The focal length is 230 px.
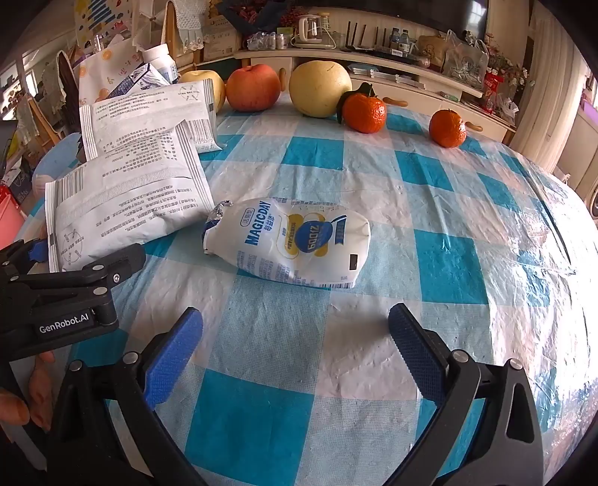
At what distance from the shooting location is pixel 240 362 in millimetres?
102

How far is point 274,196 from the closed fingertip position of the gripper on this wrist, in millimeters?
87

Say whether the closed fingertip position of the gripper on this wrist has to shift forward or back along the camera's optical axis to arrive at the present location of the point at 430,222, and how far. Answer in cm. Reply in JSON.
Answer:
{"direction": "forward", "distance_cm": 2.6}

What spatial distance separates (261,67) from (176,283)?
0.288 metres

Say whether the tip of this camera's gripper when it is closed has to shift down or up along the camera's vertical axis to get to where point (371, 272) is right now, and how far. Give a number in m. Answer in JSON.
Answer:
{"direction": "up", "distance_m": 0.020}

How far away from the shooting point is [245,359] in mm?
103

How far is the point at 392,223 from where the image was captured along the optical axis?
0.155 m

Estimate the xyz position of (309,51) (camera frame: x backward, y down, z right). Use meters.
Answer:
(-0.905, -1.029, 0.076)

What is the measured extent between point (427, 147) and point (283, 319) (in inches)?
9.91

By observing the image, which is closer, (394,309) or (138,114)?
(394,309)

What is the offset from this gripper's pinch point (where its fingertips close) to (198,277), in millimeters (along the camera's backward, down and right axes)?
(-1, -16, -60)

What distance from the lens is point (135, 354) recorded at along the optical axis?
6.3 cm

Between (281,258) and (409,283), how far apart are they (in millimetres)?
79

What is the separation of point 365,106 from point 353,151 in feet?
0.209

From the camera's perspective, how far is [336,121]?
0.257 metres

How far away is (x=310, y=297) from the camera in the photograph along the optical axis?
124 millimetres

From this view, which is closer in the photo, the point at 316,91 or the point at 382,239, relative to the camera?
the point at 382,239

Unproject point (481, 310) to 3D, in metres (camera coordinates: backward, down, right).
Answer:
(-0.111, 0.044, 0.124)

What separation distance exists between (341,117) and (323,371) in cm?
27.0

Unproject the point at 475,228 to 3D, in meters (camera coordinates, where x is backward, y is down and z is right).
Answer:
(-0.151, -0.014, 0.154)

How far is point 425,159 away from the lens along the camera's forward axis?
20.9cm

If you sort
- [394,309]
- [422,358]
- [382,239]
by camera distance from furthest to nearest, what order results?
1. [382,239]
2. [394,309]
3. [422,358]

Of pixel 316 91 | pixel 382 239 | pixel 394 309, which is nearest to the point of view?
pixel 394 309

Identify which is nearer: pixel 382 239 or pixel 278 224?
pixel 278 224

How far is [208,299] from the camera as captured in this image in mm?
122

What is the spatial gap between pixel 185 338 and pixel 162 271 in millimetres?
64

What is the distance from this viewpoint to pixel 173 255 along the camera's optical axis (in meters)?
0.140
